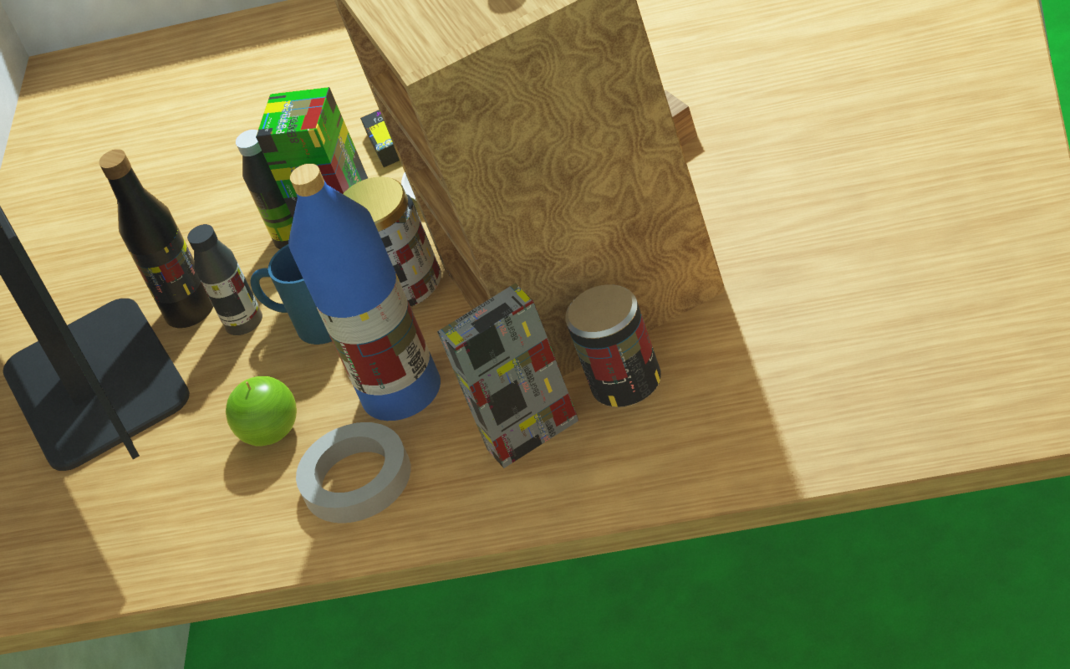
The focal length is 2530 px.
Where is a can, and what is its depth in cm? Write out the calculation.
Pixel: (613, 345)
Opposite edges: (593, 288), (633, 404)
Apparent span = √((633 − 593)² + (404 − 288)²) = 123 px
Actual span ≈ 12.6 cm
Depth = focal length × actual span ÷ apparent span = 2530 × 12.6 ÷ 123 = 259.2 cm
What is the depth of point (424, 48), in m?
2.375
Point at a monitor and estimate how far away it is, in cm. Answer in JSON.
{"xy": [61, 380], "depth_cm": 276.2}
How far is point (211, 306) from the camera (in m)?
2.857
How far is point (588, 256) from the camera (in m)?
2.548
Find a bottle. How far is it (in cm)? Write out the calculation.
Pixel: (224, 282)
Opposite edges: (205, 288), (241, 270)
Apparent span = √((241 − 205)² + (288 − 270)²) = 40 px
Actual span ≈ 4.4 cm
Depth = focal length × actual span ÷ apparent span = 2530 × 4.4 ÷ 40 = 278.3 cm
